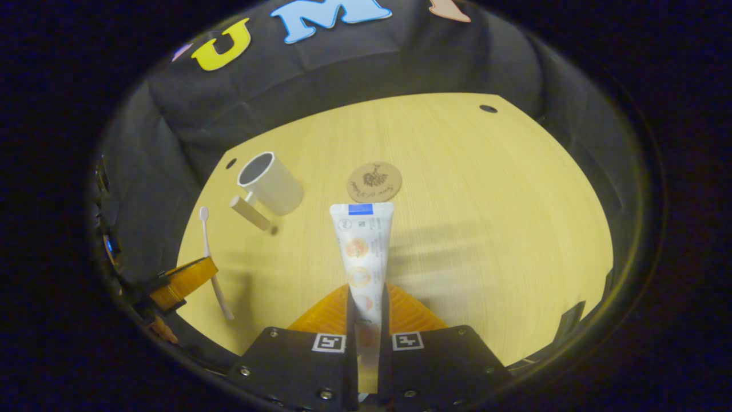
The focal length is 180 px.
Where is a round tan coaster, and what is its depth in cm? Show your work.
Pixel: (374, 181)
Edge pixels: (347, 182), (401, 182)
Size in pixels = 401 − 347 = 54 px
Actual size ≈ 9.4 cm
Distance = focal length × actual size / size in pixels = 180 × 9.4 / 54 = 31.3 cm
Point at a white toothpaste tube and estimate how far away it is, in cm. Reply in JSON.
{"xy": [362, 221], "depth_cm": 10.5}
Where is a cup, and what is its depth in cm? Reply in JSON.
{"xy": [265, 179], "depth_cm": 23.4}
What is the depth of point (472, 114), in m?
0.368
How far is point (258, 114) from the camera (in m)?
0.548
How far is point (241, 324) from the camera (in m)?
0.206
